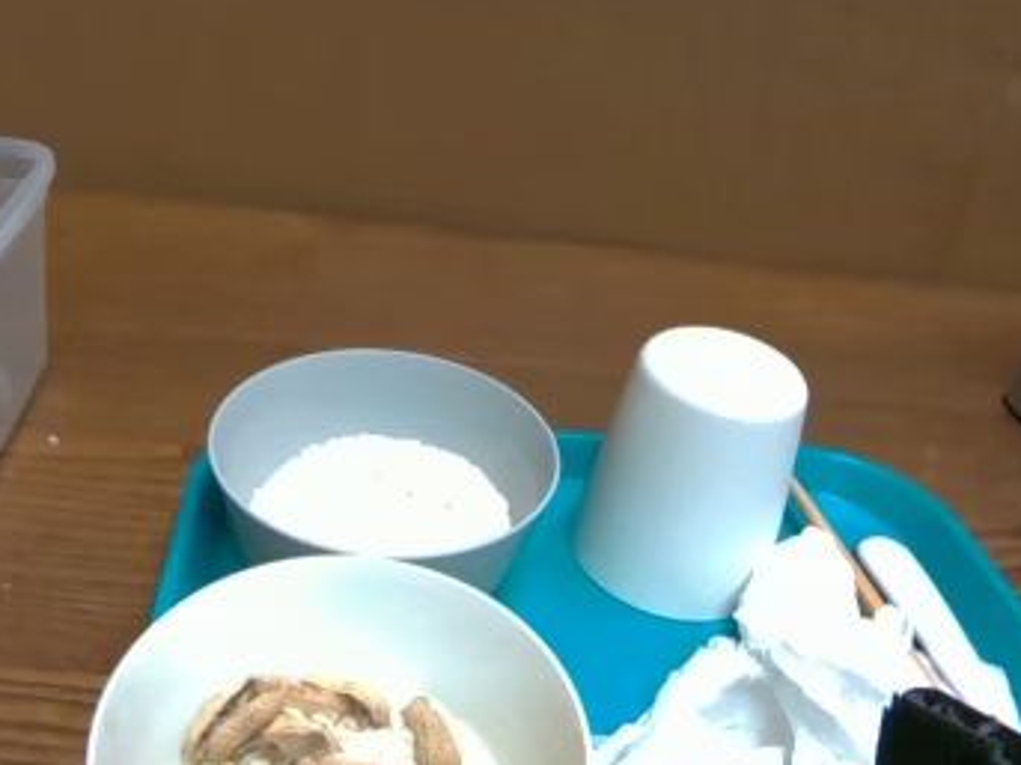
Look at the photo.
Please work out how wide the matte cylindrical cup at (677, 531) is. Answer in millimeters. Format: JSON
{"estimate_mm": 63}
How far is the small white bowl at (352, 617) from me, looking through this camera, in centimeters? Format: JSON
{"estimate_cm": 28.3}
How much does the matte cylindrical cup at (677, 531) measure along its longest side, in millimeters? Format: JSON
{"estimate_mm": 99}
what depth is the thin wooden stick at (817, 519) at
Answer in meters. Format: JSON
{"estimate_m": 0.369}
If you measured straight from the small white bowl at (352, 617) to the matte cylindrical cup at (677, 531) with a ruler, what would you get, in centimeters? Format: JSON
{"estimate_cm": 11.5}
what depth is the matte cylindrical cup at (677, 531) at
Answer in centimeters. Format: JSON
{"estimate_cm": 32.4}
